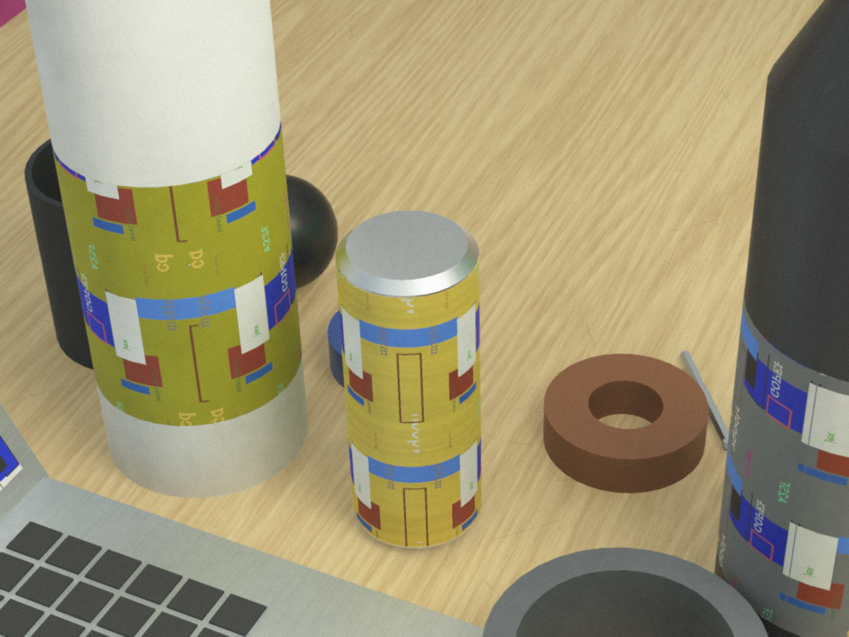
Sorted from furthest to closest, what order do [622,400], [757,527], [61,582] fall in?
[622,400], [61,582], [757,527]

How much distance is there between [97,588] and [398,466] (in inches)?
4.95

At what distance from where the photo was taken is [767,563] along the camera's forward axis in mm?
583

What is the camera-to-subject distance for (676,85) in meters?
0.979

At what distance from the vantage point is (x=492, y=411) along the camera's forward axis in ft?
2.470

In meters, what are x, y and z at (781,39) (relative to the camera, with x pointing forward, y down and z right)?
(1.020, -0.168, 0.215)

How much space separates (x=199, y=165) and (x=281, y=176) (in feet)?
0.164

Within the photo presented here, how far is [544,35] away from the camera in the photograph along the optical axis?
1033 mm

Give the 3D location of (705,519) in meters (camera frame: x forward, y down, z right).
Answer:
(0.695, 0.082, 0.115)

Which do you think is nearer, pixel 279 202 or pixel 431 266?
pixel 431 266

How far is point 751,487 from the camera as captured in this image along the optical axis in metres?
0.575

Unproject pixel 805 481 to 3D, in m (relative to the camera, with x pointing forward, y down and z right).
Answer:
(0.551, 0.053, 0.124)

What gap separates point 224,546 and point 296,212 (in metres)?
0.186

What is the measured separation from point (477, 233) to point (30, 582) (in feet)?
1.016

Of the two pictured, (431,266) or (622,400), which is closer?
(431,266)

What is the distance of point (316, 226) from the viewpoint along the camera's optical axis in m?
0.799

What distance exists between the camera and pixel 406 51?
102.1cm

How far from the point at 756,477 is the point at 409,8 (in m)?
0.567

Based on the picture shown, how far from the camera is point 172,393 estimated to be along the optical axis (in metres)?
0.679

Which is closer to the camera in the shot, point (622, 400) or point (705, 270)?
point (622, 400)

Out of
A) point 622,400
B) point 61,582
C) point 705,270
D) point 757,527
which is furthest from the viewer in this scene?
point 705,270

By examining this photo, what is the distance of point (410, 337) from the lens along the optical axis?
0.616 meters

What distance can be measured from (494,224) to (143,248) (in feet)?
0.900
